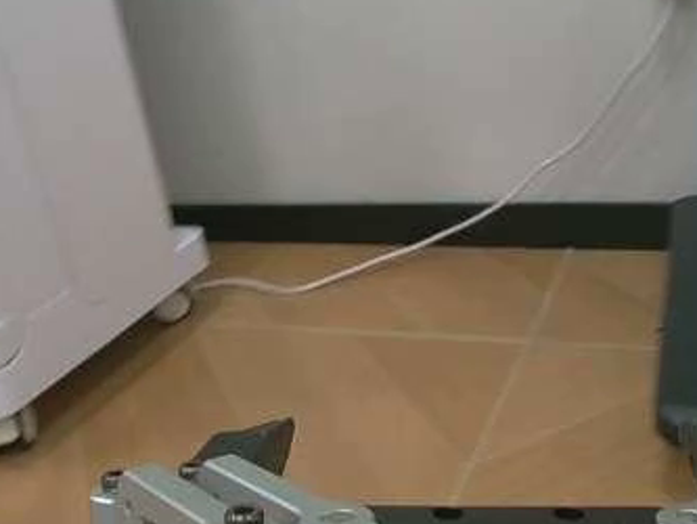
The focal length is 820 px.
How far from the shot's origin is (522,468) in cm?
63.9

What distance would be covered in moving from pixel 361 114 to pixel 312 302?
0.253 m

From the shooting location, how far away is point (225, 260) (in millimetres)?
1155

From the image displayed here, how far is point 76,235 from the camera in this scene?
2.627ft

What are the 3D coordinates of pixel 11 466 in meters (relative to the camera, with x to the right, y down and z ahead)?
(-0.296, 0.181, 0.772)

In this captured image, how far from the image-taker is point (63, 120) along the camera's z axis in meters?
0.785

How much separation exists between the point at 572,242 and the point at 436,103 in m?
0.239

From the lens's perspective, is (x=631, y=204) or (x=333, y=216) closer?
(x=631, y=204)

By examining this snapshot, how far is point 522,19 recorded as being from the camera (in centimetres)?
91.6

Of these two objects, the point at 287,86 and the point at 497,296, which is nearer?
the point at 497,296

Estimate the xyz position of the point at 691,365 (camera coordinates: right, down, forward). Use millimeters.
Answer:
(248, 75, 569)

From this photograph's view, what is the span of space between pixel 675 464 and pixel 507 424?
0.473 ft

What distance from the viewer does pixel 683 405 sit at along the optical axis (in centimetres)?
53.2

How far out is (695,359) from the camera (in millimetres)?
574

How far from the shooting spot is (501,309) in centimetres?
88.7

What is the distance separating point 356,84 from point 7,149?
0.449m

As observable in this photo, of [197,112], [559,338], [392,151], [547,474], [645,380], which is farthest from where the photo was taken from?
[197,112]

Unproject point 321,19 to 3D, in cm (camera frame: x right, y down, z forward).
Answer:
(-3.1, -30.0, 102.1)

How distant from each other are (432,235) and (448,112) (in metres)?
0.164

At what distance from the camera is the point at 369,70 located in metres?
1.023

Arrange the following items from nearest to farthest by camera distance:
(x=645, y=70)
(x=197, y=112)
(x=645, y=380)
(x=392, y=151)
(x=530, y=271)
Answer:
(x=645, y=380) < (x=645, y=70) < (x=530, y=271) < (x=392, y=151) < (x=197, y=112)

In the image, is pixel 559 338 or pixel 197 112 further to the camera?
pixel 197 112

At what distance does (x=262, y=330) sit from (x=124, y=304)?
153mm
